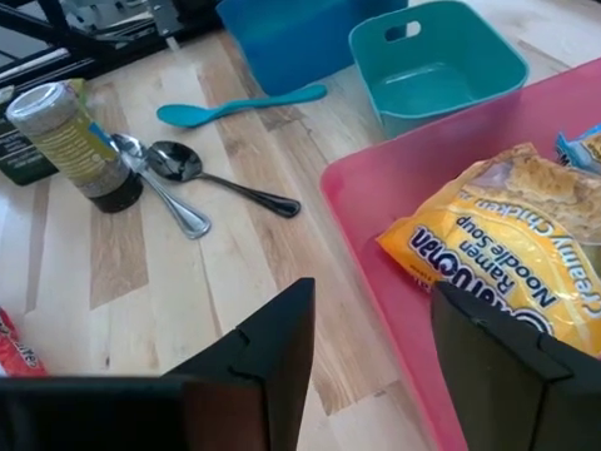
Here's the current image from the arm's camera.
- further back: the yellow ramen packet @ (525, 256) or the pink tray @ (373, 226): The pink tray.
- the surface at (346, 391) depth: 22.1 cm.
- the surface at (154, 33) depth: 57.5 cm.
